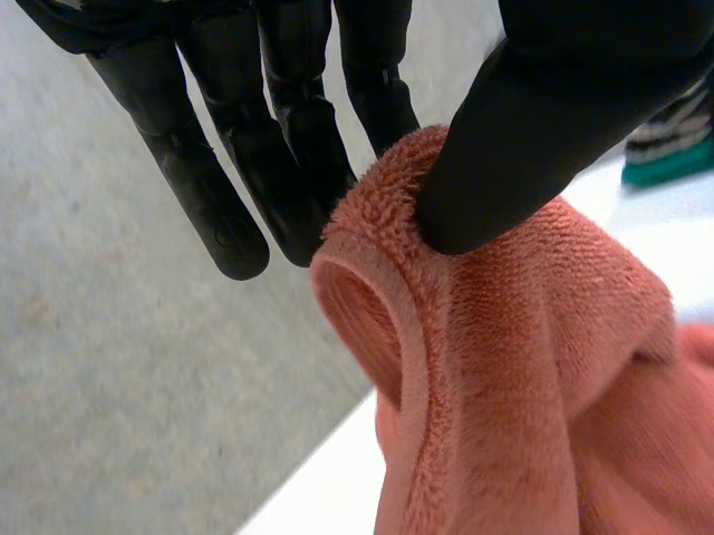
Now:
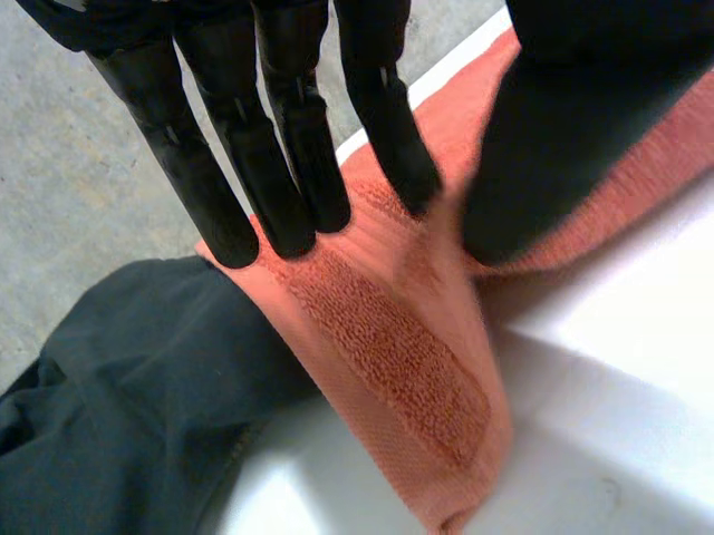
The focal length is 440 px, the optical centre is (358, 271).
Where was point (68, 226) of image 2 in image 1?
[108, 519]
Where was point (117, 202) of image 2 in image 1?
[154, 488]
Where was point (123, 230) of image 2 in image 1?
[157, 515]
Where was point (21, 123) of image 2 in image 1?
[79, 429]
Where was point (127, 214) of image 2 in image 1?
[162, 499]
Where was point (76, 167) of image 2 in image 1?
[120, 462]
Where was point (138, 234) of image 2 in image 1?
[171, 517]
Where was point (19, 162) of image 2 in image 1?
[72, 465]
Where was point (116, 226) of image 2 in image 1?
[151, 512]
